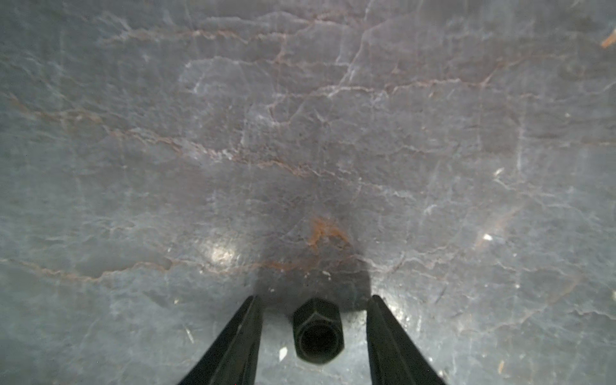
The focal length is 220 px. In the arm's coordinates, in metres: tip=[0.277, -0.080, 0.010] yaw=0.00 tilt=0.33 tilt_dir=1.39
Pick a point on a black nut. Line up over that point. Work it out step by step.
Black nut: pixel (318, 333)
Where the gripper would land: (310, 310)
Gap right in the image ≈ 0.003 m
Gap up in the image ≈ -0.008 m
Image right, in the arm's axes = (cos(yaw), sin(yaw)) = (cos(0.00), sin(0.00)) = (1.000, 0.000)
Image up, in the arm's axes = (-sin(yaw), cos(yaw)) = (0.000, 1.000)
Move = gap right × image right + gap up × image up = 0.003 × (1.000, 0.000) + (-0.008) × (0.000, 1.000) = (0.003, -0.008) m
Goal = tip + move = (0.277, -0.080) + (0.003, -0.008) = (0.280, -0.088) m
Length of the move = √(0.003² + (-0.008)²) = 0.009 m
Lined up before the move (within 0.02 m)? 0.009 < 0.02, so yes
